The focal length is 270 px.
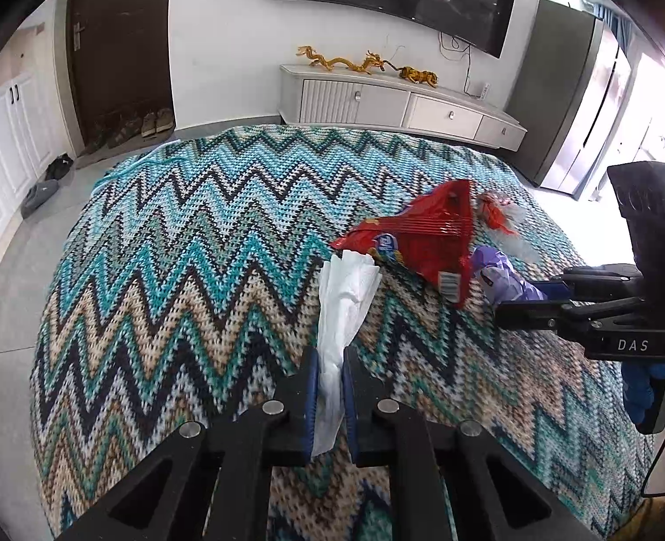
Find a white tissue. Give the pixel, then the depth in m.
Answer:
(344,306), 0.128 m

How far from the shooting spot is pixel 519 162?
1.691 meters

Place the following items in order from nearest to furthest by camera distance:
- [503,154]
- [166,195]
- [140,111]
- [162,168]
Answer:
1. [166,195]
2. [162,168]
3. [140,111]
4. [503,154]

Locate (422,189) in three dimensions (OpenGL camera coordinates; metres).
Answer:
(0.093, 0.085, -0.261)

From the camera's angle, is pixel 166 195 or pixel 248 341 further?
pixel 166 195

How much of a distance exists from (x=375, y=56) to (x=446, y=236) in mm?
1496

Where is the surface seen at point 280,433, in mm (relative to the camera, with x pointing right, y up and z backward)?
(-15, -46, -66)

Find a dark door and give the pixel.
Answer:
(121, 50)

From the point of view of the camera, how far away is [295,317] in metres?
0.149

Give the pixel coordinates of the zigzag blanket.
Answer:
(179, 266)

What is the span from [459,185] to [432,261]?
0.160 feet

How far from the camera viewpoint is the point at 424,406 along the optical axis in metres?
0.125

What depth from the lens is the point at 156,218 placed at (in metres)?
0.182

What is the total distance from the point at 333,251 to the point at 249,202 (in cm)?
8.4

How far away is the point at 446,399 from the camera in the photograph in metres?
0.129

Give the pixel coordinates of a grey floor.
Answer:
[8, 297]

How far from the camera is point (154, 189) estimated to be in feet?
0.672

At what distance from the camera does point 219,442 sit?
0.061 metres

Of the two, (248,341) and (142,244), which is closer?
(248,341)

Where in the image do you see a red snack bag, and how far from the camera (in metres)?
[421, 240], 0.149 metres

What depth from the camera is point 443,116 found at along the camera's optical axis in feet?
4.336

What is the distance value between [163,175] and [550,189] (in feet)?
8.599

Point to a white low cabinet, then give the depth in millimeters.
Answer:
[399,106], 1216 millimeters
